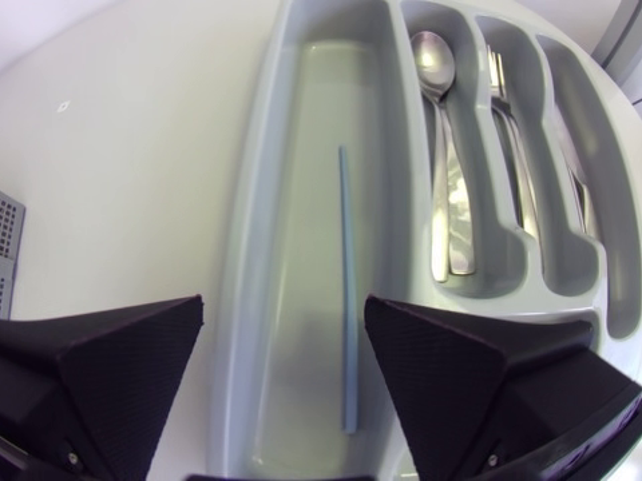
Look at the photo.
How far from the camera would you say pixel 238,225 is in metres?
Answer:
The depth is 0.135m.
Would you say pixel 54,233 lies more than 0.3m from where the camera is? Yes or no?
Answer:
no
Give me the depth of pixel 492,64. Use metres.
Answer:
Estimated at 0.202m.
What's the camera's distance to pixel 293,298 in metres?
Answer:
Pixel 293,298 sits about 0.171m away.
Pixel 62,175: more than 0.48m from the lens or not? Yes or no?
Answer:
no
How far off is pixel 327,215 from whoever took this picture in metres?
Answer:
Approximately 0.186m.
Tell me how far into the scene pixel 313,360 sits, measured from the camera. Use metres.
Answer:
Approximately 0.161m.
What's the straight distance from pixel 238,225 over to pixel 54,233 in metres?
Answer:
Straight line: 0.201m.
